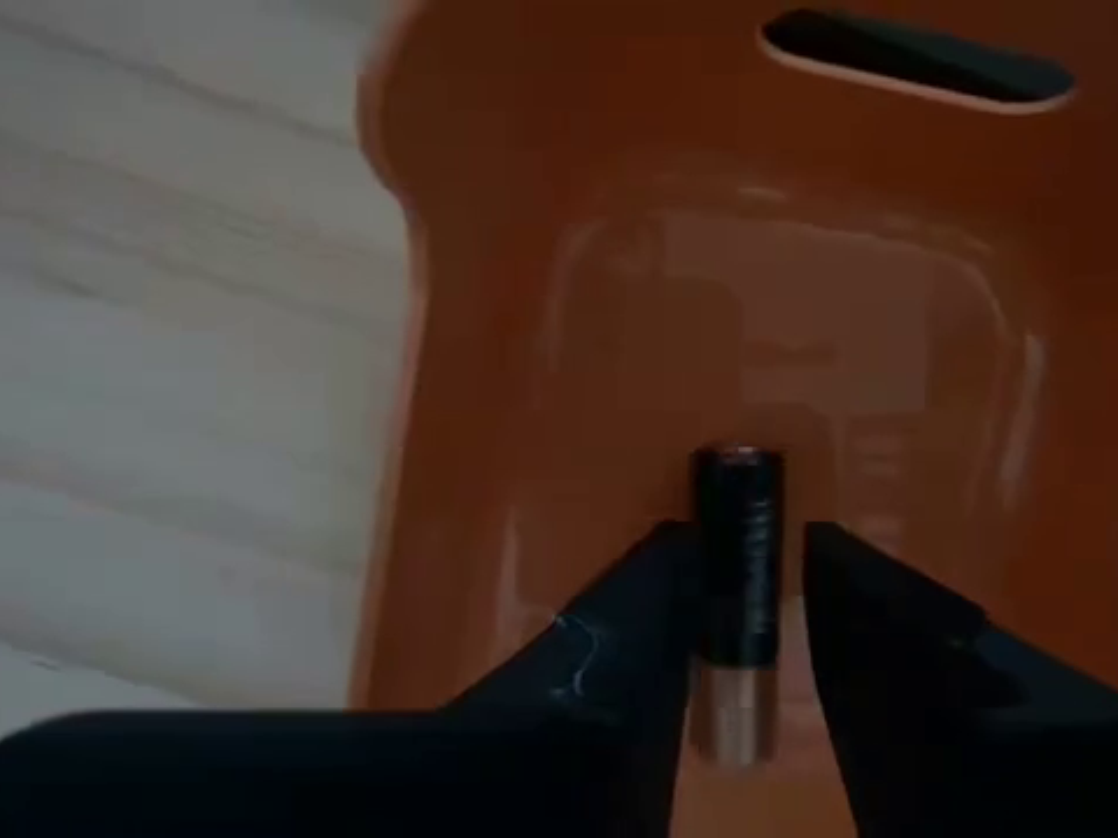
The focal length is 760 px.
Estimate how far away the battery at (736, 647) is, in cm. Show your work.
Physical size ≈ 4.7 cm
Edge pixels: (735, 764), (738, 445)
Apparent size = sqrt((738 - 735)^2 + (764 - 445)^2) = 319 px
Distance from the camera = focal length * physical size / apparent size = 760 * 4.7 / 319 = 11.2 cm
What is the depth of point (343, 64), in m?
0.12
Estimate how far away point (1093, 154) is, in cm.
9.1
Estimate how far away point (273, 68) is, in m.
0.12
